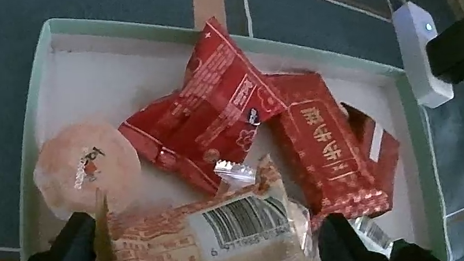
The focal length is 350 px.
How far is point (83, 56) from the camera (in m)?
0.21
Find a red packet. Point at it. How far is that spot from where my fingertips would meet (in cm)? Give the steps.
Where the fingertips would meet: pixel (204, 215), depth ≈ 13.1 cm
Red packet: pixel (208, 122), depth ≈ 19.2 cm
Forward = object depth - fingertip depth = 19.2 - 13.1 = 6.1 cm
Right of the fingertips ≈ 0.2 cm
Down from the fingertips ≈ -3.5 cm
Straight-line distance = √(forward² + right² + down²) = √(6.1² + 0.2² + (-3.5)²) = 7.0 cm
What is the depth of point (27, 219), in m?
0.15
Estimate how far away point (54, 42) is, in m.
0.20
